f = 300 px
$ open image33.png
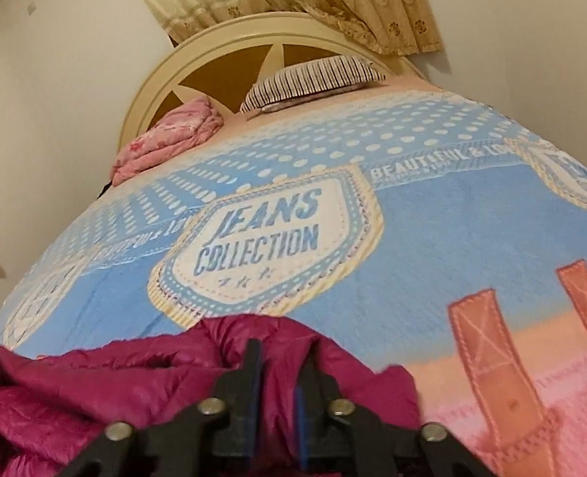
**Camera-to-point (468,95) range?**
138.6 centimeters or so.

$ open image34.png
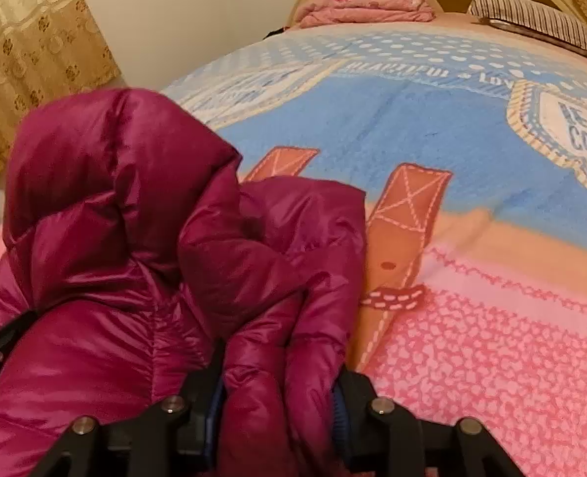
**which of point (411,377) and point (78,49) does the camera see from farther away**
Point (78,49) is deeper.

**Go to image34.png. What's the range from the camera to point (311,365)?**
Close to 9.2 centimeters.

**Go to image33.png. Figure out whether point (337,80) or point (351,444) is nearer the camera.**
The nearer one is point (351,444).

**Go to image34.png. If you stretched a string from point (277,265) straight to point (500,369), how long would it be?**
Around 11.2 centimeters, point to point.

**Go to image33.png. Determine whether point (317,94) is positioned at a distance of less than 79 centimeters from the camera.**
no

